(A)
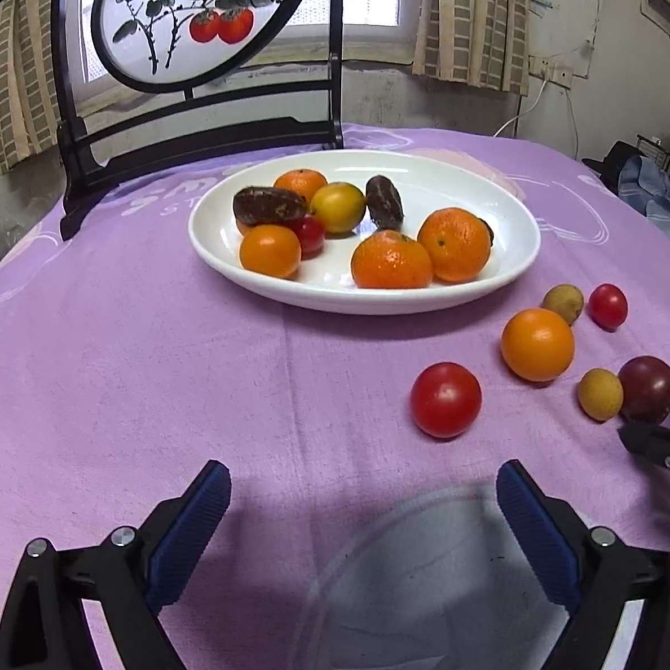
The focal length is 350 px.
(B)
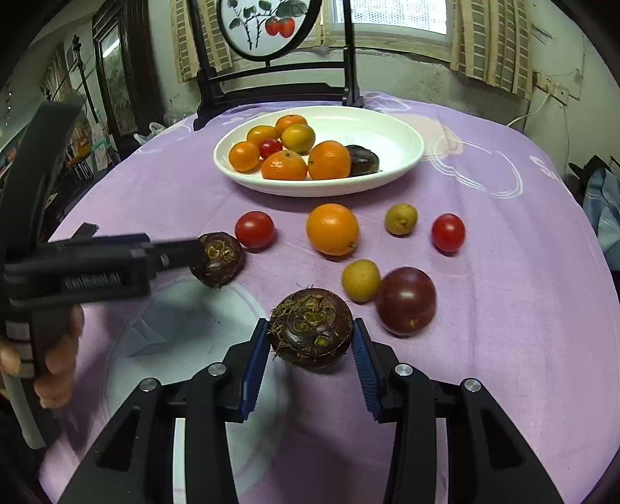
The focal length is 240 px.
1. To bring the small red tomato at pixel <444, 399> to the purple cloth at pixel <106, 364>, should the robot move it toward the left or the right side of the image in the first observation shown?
left
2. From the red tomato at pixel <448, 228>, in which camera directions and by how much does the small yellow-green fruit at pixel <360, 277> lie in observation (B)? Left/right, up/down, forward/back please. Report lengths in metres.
left: 0.076 metres, then down: 0.036 metres, then back: 0.017 metres
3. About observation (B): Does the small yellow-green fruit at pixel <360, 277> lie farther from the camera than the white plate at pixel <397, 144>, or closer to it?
closer
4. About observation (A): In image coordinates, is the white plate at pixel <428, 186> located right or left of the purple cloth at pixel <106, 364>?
right
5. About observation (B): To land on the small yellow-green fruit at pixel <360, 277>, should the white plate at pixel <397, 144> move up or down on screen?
down
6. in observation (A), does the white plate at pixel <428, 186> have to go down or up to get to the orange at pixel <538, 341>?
down
